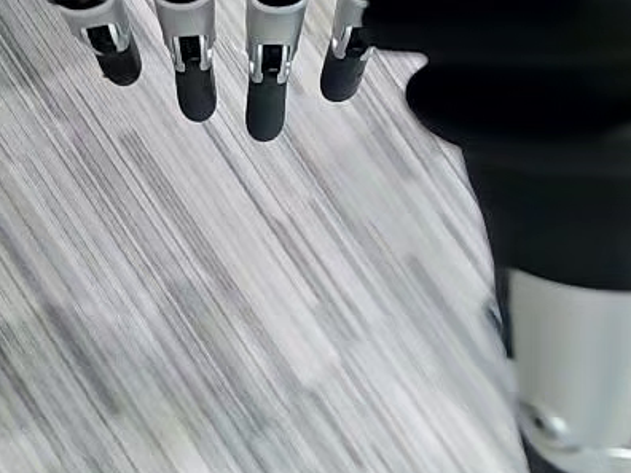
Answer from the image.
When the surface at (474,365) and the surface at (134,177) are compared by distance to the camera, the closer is the surface at (134,177).
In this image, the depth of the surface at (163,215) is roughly 67.3 cm.
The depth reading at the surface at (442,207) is 89.9 cm.
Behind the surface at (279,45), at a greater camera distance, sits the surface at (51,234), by 45.0 cm.
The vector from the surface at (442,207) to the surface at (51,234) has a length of 63.1 cm.
